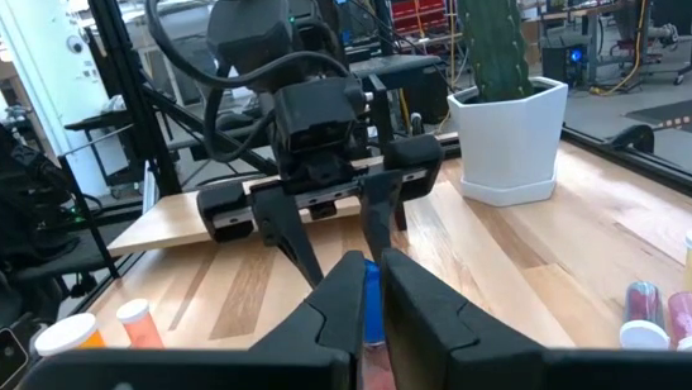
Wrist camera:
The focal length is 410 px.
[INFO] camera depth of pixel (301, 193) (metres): 0.307
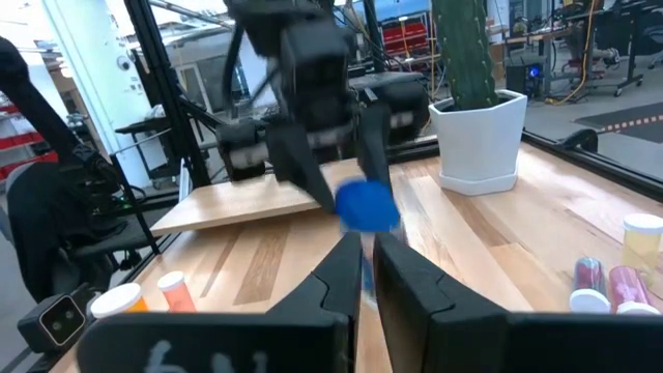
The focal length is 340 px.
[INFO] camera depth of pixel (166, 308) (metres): 0.437
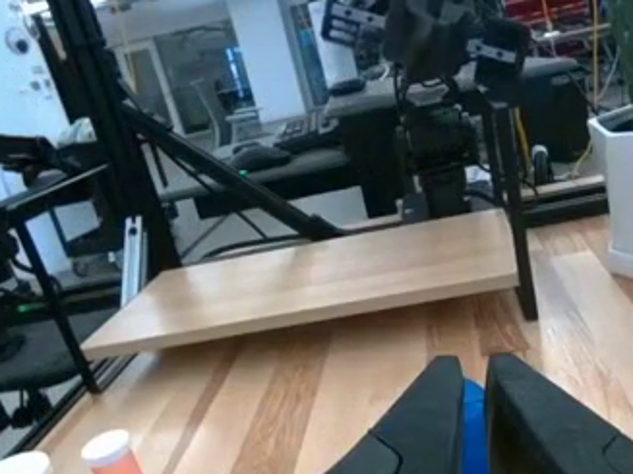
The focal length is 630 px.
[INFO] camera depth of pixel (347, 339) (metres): 0.604
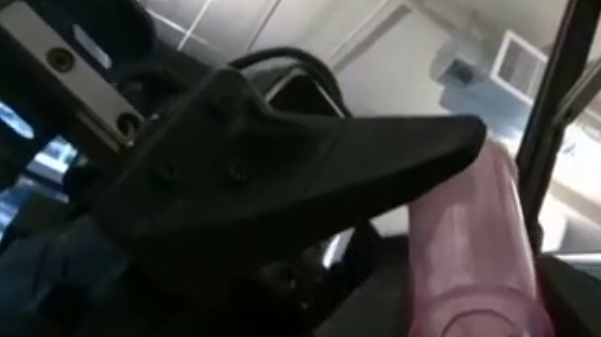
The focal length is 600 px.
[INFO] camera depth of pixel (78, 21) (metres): 0.172
